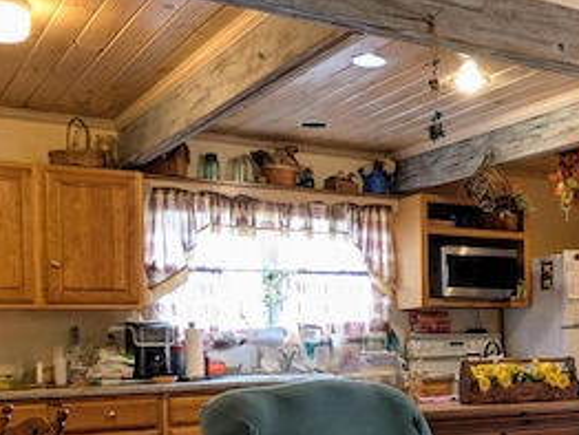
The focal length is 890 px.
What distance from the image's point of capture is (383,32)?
2864 millimetres

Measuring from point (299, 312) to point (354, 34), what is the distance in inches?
127

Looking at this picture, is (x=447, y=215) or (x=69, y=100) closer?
(x=69, y=100)

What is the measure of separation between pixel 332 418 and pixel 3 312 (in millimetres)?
3118

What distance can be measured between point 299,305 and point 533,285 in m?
1.75

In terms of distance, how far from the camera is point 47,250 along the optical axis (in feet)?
17.0

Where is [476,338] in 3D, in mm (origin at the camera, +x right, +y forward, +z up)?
(1383, 6478, -903)

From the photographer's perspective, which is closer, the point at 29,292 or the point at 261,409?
the point at 261,409

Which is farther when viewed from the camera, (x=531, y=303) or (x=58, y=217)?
(x=531, y=303)

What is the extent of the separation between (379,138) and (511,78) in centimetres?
164

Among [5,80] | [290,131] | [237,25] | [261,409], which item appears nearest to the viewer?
[261,409]

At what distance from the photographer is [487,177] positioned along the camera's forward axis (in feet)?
13.0

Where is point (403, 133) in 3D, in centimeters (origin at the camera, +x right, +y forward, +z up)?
(74, 576, 54)

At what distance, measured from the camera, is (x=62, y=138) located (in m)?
5.60

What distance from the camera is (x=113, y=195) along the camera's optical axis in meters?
5.34

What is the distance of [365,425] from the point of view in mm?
2900

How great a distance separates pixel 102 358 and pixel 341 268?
172 cm

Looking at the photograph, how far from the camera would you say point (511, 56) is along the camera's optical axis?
10.1ft

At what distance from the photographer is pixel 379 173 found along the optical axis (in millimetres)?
6280

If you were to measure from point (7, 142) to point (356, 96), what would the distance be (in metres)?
2.04

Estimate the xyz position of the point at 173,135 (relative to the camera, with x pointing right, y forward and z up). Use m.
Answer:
(-0.56, 4.68, 0.40)

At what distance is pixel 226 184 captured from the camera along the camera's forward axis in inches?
230

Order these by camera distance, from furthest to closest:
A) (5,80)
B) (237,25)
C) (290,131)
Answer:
(290,131) > (5,80) > (237,25)
